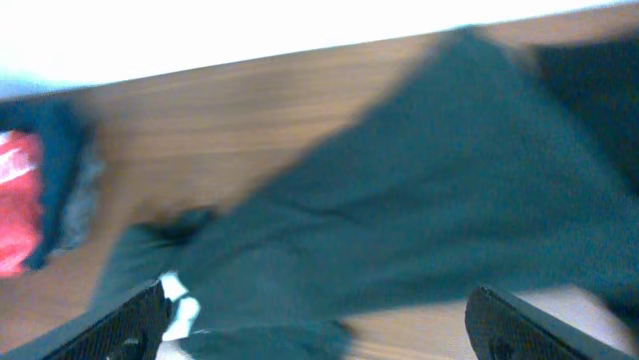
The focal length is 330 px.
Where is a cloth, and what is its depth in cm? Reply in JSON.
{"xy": [21, 149], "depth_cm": 49.1}
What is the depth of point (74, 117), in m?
0.51
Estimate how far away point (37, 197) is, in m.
0.48
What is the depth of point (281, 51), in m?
0.49
